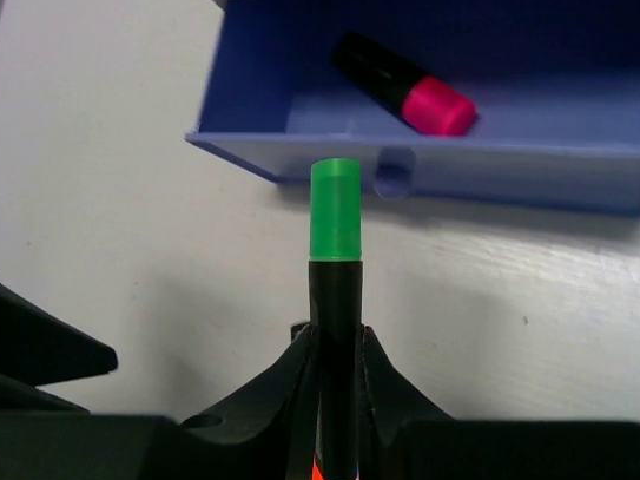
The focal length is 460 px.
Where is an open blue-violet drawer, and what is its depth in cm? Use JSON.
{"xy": [514, 185], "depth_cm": 20.6}
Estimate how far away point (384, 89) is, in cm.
26.2
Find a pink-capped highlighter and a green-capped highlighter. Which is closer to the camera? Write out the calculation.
Pink-capped highlighter: at (406, 84), depth ~ 25.3 cm
Green-capped highlighter: at (335, 278), depth ~ 13.4 cm
Compare the depths: 13.4 < 25.3
Answer: green-capped highlighter
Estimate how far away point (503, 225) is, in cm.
23.7
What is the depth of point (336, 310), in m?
0.136
